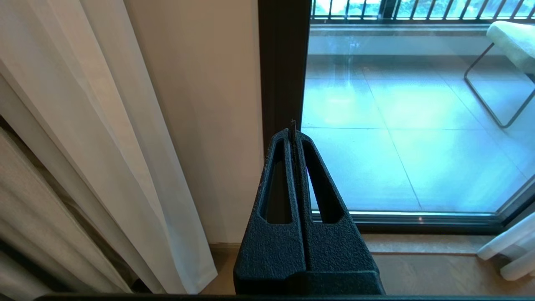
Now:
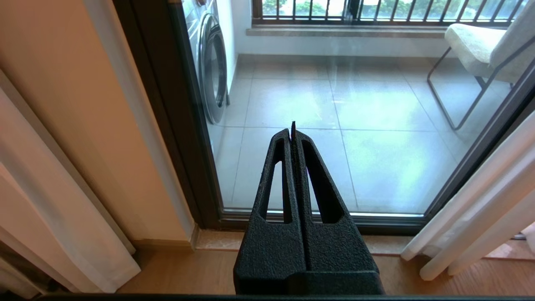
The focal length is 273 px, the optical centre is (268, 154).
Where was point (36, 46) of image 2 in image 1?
[181, 52]
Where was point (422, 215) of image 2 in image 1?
[491, 214]
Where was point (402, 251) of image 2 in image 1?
[478, 250]
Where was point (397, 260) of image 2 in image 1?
[474, 260]
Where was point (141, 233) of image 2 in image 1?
[219, 237]
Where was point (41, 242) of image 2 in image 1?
[154, 249]
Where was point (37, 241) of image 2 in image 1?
[151, 249]
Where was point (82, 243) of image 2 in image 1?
[182, 249]
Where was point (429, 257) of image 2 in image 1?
[507, 257]
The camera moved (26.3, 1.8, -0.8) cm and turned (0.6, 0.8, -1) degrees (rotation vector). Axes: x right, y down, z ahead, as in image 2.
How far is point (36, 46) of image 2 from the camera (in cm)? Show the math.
Match in image 1: (181, 52)
Lens distortion: small
With the camera's turn undone = (181, 52) rotated by (-0.6, -0.8, 1) degrees = (179, 53)
Shift in x = 179 − 36 = 143 px
Pixels from centre = 179 − 268 = -89 px
Depth = (focal length × move right − pixels from centre × move ahead) / shift = (273 × 26.3 − (-89) × (-0.8)) / 143 = (7179.9 − 71.2) / 143 = 7108.7 / 143 = 49.7 cm
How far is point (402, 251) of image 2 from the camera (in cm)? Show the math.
Match in image 1: (478, 250)
Lens distortion: small
With the camera's turn undone = (478, 250) rotated by (-0.6, -0.8, 1) degrees = (471, 256)
Shift in x = 471 − 402 = 69 px
Pixels from centre = 471 − 268 = 203 px
Depth = (focal length × move right − pixels from centre × move ahead) / shift = (273 × 26.3 − 203 × (-0.8)) / 69 = (7179.9 − (-162.4)) / 69 = 7342.3 / 69 = 106.4 cm
